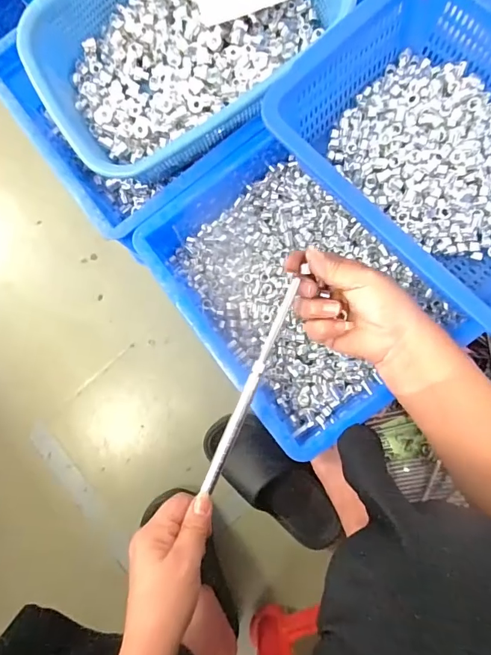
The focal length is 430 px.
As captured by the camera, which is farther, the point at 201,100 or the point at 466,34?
the point at 201,100

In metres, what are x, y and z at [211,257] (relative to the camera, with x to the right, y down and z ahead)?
(-0.042, -0.086, 0.525)

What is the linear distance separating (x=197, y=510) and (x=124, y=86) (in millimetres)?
493

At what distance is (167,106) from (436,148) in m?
0.295

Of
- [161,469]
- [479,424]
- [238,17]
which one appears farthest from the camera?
[161,469]

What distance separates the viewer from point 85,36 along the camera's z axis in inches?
20.79

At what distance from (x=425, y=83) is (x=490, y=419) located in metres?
0.337

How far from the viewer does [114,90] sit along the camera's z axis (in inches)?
20.68

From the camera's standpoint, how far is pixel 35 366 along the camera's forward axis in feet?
2.695

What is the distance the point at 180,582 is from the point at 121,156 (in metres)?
0.446

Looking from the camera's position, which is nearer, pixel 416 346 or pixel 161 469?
pixel 416 346

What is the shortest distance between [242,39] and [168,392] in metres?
0.547

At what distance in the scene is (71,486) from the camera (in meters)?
0.754

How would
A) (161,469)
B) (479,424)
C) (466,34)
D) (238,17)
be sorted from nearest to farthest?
(479,424) → (466,34) → (238,17) → (161,469)

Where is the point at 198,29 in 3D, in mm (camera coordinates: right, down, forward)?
(-55, -348, 497)

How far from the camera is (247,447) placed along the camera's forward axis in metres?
0.632

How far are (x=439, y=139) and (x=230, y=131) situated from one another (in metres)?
0.215

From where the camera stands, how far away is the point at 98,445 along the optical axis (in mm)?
760

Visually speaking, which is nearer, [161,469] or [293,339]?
[293,339]

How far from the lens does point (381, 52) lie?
441 millimetres

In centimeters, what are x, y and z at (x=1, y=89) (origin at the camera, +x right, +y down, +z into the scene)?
(-29.7, -29.0, 51.8)

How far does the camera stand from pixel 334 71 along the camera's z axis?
411 millimetres

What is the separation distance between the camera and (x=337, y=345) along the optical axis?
15.81 inches
